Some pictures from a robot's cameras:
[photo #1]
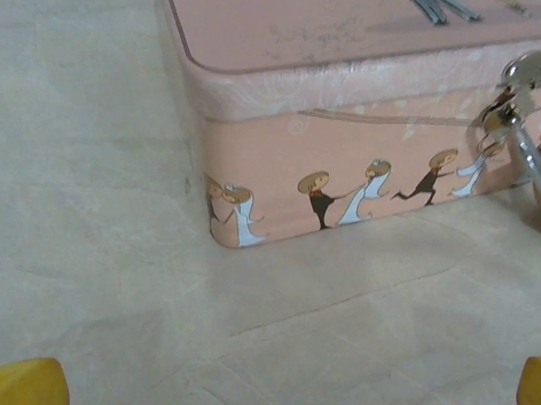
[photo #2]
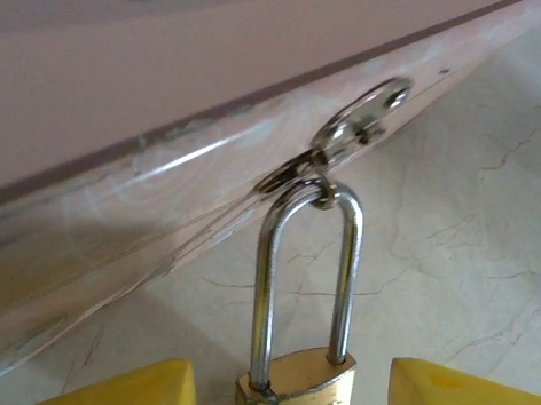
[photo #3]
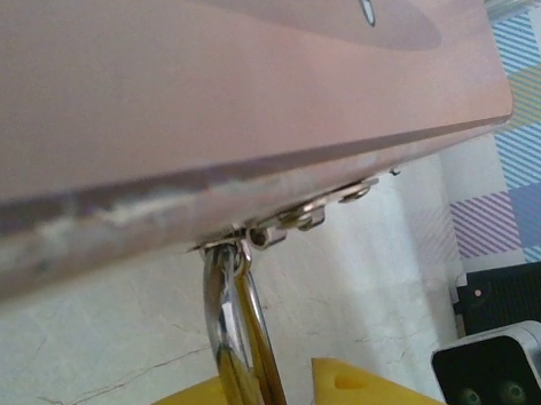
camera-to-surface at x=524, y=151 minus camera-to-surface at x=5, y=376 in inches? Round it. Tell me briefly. Roughly 21 inches farther from the camera.
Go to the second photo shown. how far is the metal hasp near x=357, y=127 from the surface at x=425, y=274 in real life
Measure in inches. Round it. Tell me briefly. It comes to 4 inches.
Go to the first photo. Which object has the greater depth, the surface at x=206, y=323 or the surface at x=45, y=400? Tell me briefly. The surface at x=206, y=323, it's more distant.
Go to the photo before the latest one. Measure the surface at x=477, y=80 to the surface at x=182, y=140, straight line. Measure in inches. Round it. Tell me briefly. My estimate is 9 inches.
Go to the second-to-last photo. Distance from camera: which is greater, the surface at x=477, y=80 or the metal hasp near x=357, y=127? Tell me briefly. That's the surface at x=477, y=80.
